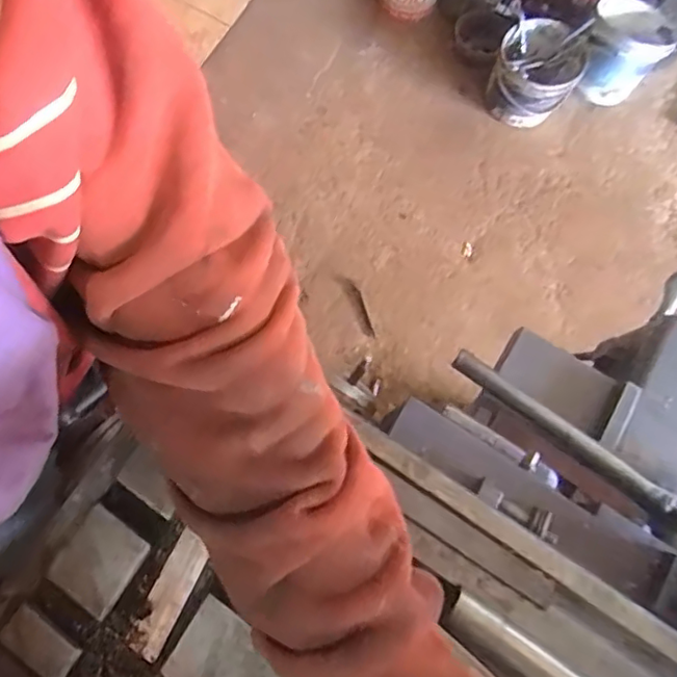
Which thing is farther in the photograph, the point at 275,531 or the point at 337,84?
the point at 337,84

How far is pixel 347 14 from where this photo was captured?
5.026ft

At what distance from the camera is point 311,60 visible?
1430 millimetres

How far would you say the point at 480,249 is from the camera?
55.04 inches

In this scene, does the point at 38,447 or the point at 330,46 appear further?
the point at 330,46

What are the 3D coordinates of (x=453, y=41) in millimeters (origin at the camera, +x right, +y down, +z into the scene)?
(295, -766, 1476)

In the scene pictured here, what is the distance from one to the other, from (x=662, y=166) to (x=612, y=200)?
0.533ft

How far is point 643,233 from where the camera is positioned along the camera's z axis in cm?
139.3

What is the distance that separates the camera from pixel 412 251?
53.74 inches

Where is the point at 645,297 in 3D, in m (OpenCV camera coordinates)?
(0.643, -0.095, 1.331)

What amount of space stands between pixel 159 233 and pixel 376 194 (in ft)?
3.94

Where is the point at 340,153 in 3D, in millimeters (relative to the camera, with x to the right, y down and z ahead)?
(3, -454, 1407)

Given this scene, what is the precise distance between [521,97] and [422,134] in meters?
0.23

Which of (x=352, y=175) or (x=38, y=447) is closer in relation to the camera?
(x=38, y=447)

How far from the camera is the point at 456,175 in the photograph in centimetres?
140.6

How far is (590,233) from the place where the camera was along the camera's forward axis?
54.96 inches

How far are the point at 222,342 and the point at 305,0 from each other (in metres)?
1.63

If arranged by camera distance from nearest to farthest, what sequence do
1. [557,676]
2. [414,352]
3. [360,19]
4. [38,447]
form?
[38,447], [557,676], [414,352], [360,19]

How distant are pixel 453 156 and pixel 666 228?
48.9cm

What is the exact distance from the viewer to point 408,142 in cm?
138.8

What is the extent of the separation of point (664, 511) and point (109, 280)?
0.50 meters

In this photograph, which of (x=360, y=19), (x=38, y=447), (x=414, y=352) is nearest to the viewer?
(x=38, y=447)

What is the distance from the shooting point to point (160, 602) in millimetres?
384
